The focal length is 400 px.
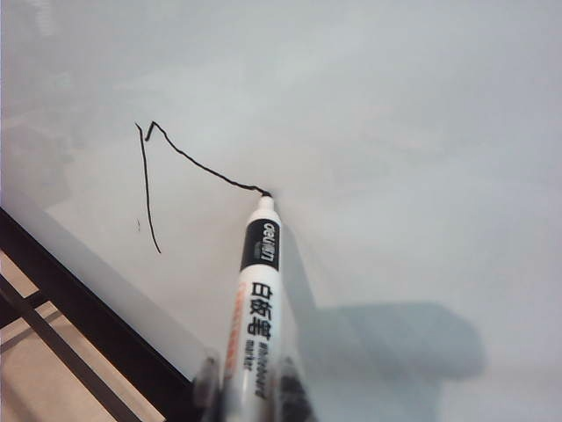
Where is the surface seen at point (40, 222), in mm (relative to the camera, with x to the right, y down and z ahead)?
(-298, 16, 487)

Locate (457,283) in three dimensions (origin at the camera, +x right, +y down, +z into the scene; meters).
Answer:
(0.062, 0.027, 0.145)

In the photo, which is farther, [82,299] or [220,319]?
[82,299]

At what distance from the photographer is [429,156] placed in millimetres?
131

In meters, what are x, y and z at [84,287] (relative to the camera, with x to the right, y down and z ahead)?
(-0.244, 0.095, 0.488)

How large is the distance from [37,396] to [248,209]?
1266 mm

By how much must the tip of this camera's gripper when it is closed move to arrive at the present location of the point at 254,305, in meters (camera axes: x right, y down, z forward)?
(0.001, -0.012, 0.010)

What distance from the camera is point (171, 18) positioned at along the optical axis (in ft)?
0.600

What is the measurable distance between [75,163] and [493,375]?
0.332 meters

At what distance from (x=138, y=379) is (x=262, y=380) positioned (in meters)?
0.374

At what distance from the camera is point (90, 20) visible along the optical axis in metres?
0.227

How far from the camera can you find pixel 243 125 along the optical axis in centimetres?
18.3

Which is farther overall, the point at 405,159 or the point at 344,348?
the point at 344,348

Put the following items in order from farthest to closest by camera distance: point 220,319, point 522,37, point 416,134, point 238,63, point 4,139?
point 4,139 > point 220,319 > point 238,63 > point 416,134 > point 522,37

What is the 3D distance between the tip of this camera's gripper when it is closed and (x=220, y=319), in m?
0.200

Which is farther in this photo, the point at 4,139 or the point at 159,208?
the point at 4,139

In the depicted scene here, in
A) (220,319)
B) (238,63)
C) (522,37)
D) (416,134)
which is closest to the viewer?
(522,37)

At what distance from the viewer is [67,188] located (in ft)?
1.235

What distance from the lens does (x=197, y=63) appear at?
0.608 feet

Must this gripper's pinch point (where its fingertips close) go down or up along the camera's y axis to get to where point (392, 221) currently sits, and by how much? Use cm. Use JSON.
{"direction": "up", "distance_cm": 3.3}

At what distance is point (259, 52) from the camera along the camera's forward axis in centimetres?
15.7

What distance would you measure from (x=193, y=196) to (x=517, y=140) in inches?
6.88

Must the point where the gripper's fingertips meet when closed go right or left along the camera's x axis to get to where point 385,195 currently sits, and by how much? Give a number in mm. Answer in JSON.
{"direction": "right", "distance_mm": 46}

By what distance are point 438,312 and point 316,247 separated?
5.9 cm

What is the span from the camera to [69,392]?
1.153 meters

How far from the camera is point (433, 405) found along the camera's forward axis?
0.183 metres

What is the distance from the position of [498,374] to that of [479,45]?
0.390 feet
